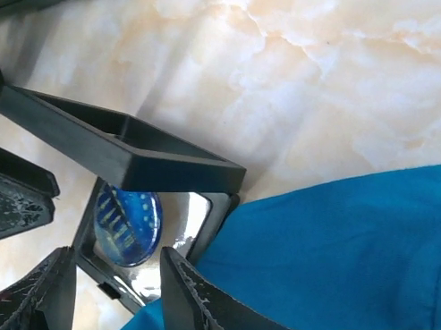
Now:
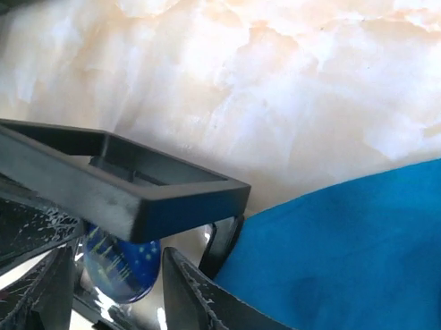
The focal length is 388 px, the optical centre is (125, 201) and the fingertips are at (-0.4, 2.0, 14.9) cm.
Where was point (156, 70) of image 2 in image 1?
[180, 67]
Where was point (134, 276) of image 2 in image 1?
[138, 242]
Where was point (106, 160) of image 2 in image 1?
[124, 138]
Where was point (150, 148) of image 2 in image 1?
[165, 135]
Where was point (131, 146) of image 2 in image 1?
[146, 126]
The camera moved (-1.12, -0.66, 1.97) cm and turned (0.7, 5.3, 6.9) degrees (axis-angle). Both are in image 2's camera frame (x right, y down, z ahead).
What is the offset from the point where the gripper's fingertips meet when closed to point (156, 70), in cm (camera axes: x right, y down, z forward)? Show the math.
Match in image 1: (180, 67)
Lens distortion: small
With the camera's turn undone = (180, 67) rotated by (-0.7, -5.3, -6.9) degrees = (128, 70)
Parallax in x = 128 − 156 = -28 px
Pixels from centre = 128 − 125 = 3 px
Depth = (focal length × move right − pixels from centre × move ahead) ÷ parallax = (388 × (-1.12) − 3 × 1.97) ÷ (-28) = (-434.56 − 5.91) ÷ (-28) = -440.47 ÷ (-28) = 15.7 cm
Right of the camera = (x − centre x) × depth ÷ focal length = (156 − 125) × 15.7 ÷ 388 = 1.3 cm
Down from the camera = (y − centre y) × depth ÷ focal length = (70 − 201) × 15.7 ÷ 388 = -5.3 cm
From the fingertips = (right, down, depth) − fingertips = (1.3, -5.3, 15.7) − (-0.4, 2.0, 14.9) = (1.7, -7.3, 0.8) cm
Between the fingers? no
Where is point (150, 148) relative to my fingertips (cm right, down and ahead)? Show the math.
Match in image 1: (165, 135)
Lens distortion: small
With the camera's turn undone = (165, 135) rotated by (-0.7, -5.3, -6.9) degrees = (121, 138)
Parallax in x = 121 − 150 = -29 px
Pixels from centre = 121 − 125 = -4 px
Depth = (focal length × move right − pixels from centre × move ahead) ÷ parallax = (388 × (-1.12) − (-4) × 1.97) ÷ (-29) = (-434.56 − (-7.88)) ÷ (-29) = -426.68 ÷ (-29) = 14.7 cm
Right of the camera = (x − centre x) × depth ÷ focal length = (150 − 125) × 14.7 ÷ 388 = 0.9 cm
Down from the camera = (y − centre y) × depth ÷ focal length = (148 − 201) × 14.7 ÷ 388 = -2.0 cm
From the fingertips = (right, down, depth) − fingertips = (0.9, -2.0, 14.7) − (-0.4, 2.0, 14.9) = (1.3, -4.0, -0.2) cm
Between the fingers? no
